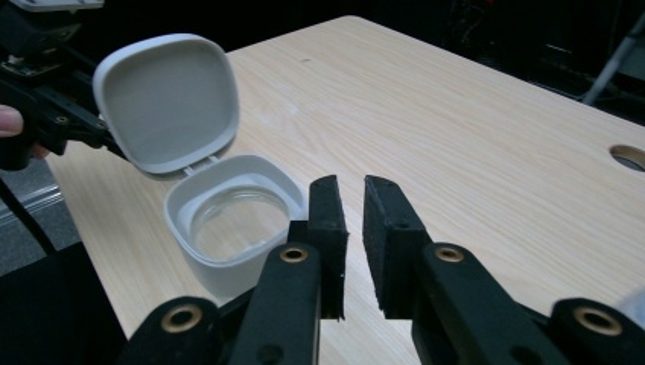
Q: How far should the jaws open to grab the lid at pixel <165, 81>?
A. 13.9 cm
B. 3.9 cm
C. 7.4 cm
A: C. 7.4 cm
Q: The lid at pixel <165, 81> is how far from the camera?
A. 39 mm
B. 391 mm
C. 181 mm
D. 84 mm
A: C. 181 mm
